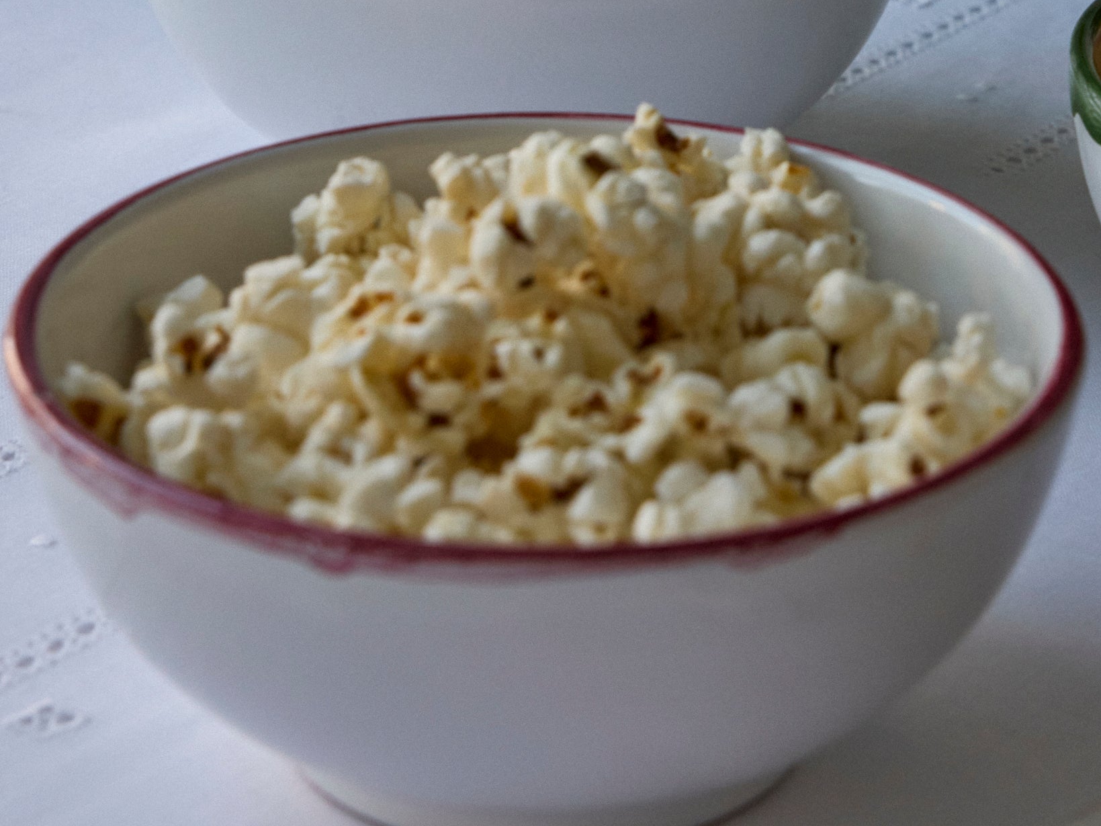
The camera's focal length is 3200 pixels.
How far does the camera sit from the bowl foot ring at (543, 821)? roughly 39.9 cm
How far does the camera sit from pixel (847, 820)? roughly 41.3 cm
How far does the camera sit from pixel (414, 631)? roughly 36.7 cm
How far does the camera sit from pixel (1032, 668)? roughly 43.9 cm
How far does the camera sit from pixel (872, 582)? roughly 37.6 cm
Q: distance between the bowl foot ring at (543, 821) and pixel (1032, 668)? roughly 7.7 cm
